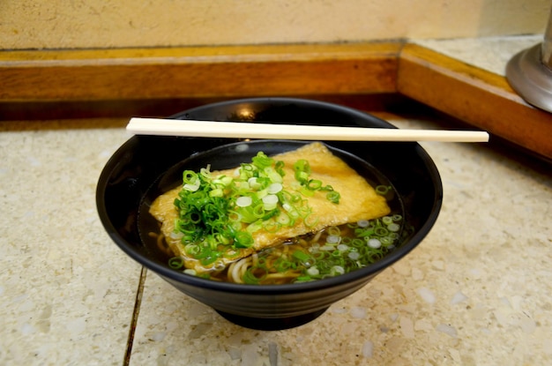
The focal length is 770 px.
depth to the bowl foot: 406 millimetres
the white chopstick observed depth: 418 millimetres
distance from camera to the point at [167, 45]: 568 millimetres
the fried tofu slice camera distance: 425 millimetres
the point at [271, 206] depth estimate: 404 millimetres
